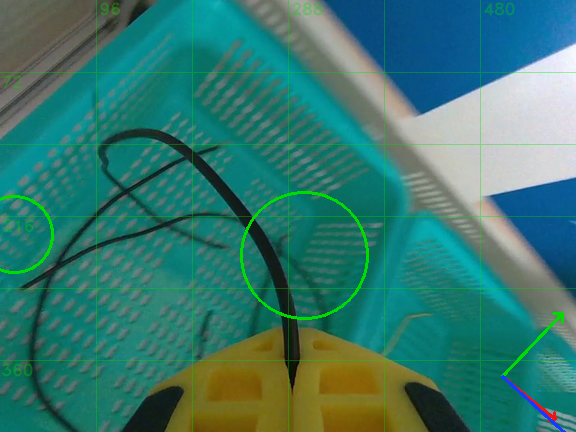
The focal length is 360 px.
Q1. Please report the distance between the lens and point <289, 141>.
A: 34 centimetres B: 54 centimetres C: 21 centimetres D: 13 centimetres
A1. A

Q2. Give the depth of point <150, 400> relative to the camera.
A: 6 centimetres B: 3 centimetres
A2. A

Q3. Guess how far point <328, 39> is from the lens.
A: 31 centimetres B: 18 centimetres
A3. A

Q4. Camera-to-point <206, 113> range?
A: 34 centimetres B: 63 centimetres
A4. A

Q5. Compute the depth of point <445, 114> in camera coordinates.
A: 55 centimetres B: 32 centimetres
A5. B

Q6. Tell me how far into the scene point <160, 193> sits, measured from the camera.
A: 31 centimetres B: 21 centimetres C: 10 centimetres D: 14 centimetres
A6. A

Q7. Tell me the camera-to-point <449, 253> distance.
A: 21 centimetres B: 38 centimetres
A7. B

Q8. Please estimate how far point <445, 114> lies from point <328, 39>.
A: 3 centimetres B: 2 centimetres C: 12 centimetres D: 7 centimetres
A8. C

